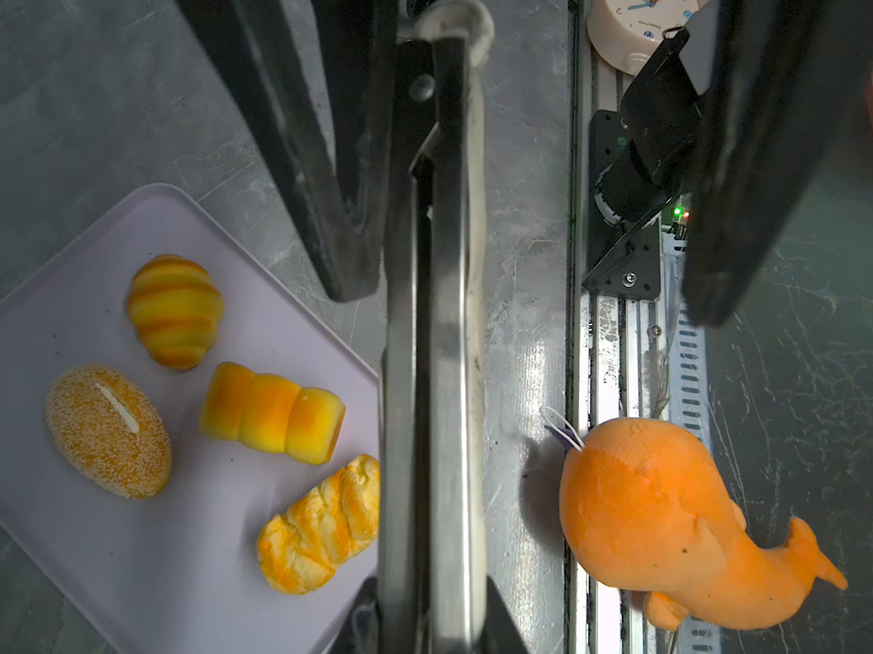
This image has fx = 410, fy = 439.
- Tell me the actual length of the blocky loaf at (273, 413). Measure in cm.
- Around 9.3 centimetres, longest side.
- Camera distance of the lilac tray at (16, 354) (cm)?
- Depth: 34.0 centimetres.
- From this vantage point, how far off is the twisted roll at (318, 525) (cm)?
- 29.5 centimetres.
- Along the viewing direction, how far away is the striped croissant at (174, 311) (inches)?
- That's 12.5 inches.
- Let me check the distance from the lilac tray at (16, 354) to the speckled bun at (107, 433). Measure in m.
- It's about 0.138 metres.
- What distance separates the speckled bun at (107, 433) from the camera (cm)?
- It's 29.0 centimetres away.
